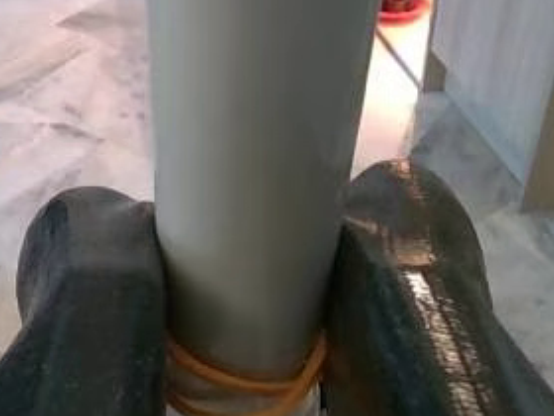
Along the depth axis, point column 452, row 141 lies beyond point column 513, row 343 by 1.357 meters.
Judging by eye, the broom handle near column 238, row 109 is 0.070 meters from the camera.
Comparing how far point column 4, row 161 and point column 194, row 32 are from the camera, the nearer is point column 194, row 32.
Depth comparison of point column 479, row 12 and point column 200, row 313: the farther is point column 479, row 12.
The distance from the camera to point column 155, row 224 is 0.086 meters.
